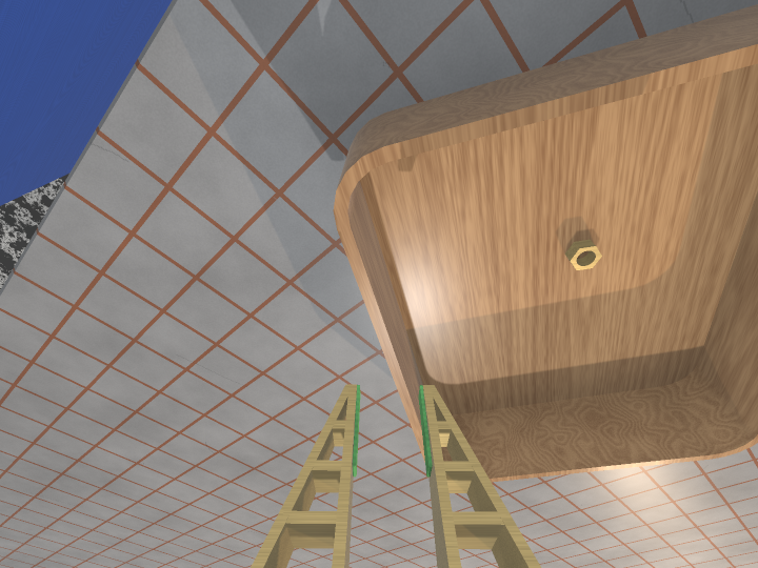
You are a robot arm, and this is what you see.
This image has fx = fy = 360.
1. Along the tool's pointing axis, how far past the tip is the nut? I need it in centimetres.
around 6.8 cm
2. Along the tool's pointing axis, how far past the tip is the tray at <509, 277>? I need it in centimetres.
around 7.1 cm
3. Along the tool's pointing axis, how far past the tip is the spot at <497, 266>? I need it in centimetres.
around 7.1 cm
